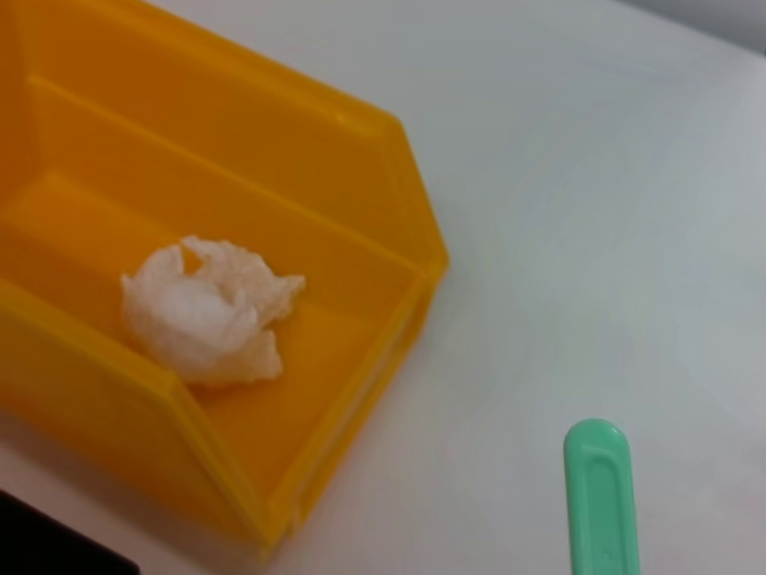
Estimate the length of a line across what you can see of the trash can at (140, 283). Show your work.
Actual span ≈ 16.8 cm
Opposite edges: (67, 445), (248, 50)
Span in the image = √((248 - 67)² + (445 - 50)²) = 434 px
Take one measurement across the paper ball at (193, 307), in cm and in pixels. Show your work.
Actual span ≈ 7.1 cm
Opposite edges: (122, 289), (273, 329)
Span in the image = √((273 - 122)² + (329 - 289)²) = 156 px
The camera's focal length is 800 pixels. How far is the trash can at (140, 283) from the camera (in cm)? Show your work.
Distance = focal length × actual span / span in the image = 800 × 16.8 / 434 = 31.0 cm
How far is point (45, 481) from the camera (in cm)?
31.8
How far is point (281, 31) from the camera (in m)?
0.531
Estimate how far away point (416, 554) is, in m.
0.324
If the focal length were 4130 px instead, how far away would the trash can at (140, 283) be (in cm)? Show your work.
Distance = focal length × actual span / span in the image = 4130 × 16.8 / 434 = 159.9 cm
